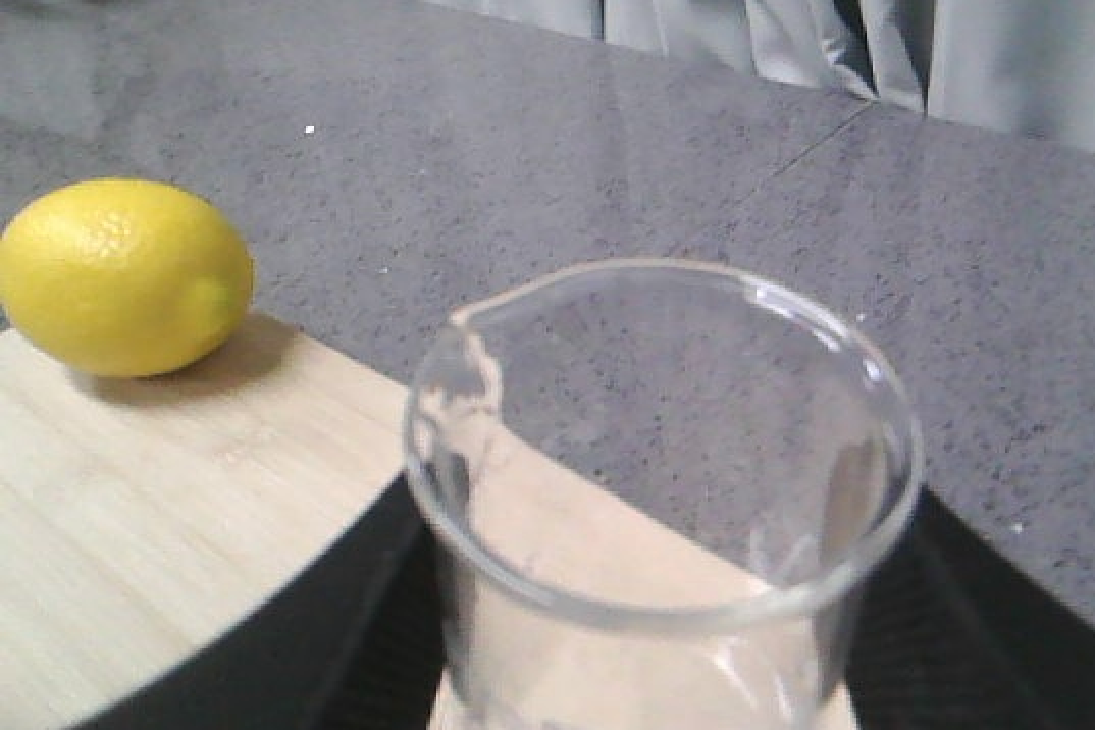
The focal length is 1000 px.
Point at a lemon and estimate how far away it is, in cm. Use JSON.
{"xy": [125, 272], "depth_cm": 30.3}
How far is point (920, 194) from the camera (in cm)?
46.3
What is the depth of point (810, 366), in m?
0.110
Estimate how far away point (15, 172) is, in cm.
53.0
